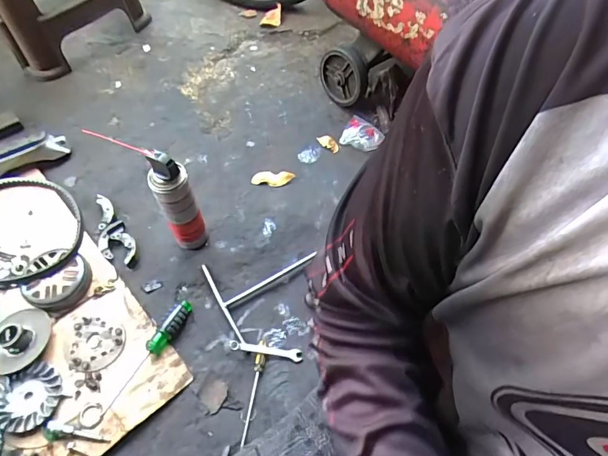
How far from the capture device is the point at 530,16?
0.17 m

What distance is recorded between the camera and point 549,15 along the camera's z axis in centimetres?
16.4

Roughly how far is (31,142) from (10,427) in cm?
57.1

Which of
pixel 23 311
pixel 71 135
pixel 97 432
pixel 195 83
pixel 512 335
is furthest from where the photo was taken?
pixel 195 83

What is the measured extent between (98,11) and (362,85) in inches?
27.36

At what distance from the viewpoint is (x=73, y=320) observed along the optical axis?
781 millimetres

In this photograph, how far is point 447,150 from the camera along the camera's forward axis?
212mm

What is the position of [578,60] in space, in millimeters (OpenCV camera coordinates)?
(101, -62, 158)

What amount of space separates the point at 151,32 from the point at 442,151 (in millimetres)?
1204

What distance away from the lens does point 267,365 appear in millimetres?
762

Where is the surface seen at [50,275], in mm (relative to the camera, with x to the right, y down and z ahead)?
(-467, 87, 788)

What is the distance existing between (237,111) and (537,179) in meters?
0.96

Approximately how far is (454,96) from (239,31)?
1.11 meters

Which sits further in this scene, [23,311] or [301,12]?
[301,12]

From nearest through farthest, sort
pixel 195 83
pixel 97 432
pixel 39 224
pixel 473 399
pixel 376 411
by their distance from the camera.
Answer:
pixel 473 399, pixel 376 411, pixel 97 432, pixel 39 224, pixel 195 83

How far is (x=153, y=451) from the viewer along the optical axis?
2.278 ft

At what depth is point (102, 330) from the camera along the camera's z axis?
774 mm

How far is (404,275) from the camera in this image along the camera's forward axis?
11.29 inches

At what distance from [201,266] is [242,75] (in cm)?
53.4

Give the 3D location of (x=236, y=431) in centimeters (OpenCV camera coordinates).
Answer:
(-11.4, 34.1, 71.5)

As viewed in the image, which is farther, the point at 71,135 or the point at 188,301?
the point at 71,135

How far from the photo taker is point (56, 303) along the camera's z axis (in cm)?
77.0

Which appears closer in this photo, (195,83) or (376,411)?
(376,411)
